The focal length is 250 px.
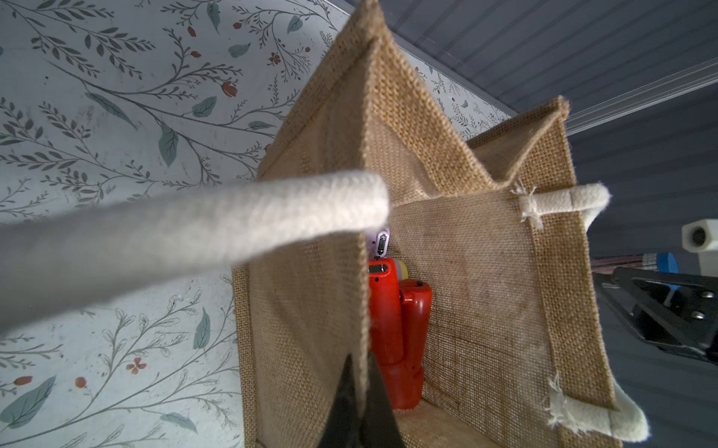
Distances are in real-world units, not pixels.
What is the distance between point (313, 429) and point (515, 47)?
0.649 m

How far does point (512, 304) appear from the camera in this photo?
20.9 centimetres

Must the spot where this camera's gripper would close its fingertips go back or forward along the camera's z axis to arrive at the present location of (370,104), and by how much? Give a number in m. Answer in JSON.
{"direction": "back", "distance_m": 0.017}

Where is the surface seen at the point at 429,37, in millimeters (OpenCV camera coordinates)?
(138, -335, 480)

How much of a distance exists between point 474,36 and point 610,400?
1.782 feet

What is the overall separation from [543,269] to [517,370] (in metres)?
0.084

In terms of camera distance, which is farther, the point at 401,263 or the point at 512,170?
the point at 401,263

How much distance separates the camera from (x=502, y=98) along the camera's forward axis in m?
0.632

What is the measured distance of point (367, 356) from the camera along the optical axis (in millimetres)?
86

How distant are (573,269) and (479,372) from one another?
12.6 centimetres

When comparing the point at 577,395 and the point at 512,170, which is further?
the point at 577,395

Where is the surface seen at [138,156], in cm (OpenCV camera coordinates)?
(-20.6, -5.9, 23.6)

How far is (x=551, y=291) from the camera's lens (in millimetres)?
182

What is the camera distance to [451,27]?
0.459 metres

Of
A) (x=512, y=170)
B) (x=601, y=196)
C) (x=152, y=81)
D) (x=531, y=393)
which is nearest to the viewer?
(x=512, y=170)

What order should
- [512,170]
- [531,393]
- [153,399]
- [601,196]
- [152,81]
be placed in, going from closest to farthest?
[512,170], [601,196], [531,393], [153,399], [152,81]

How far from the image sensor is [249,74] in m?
0.301

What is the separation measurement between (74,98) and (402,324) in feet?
1.159

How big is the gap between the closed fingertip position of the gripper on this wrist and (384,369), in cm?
15.8

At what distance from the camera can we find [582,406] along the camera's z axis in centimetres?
16.8

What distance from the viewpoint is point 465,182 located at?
12.2 cm

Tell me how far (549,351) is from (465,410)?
0.105 metres

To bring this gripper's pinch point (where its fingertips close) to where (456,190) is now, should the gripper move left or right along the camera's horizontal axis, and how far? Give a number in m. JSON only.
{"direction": "right", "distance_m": 0.051}

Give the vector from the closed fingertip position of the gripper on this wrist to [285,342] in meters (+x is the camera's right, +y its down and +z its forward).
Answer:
(-0.048, 0.023, 0.070)

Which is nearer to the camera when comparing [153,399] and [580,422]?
[580,422]

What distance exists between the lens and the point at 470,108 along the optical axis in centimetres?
54.1

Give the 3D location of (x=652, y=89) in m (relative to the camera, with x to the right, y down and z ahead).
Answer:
(0.663, -0.282, 0.562)
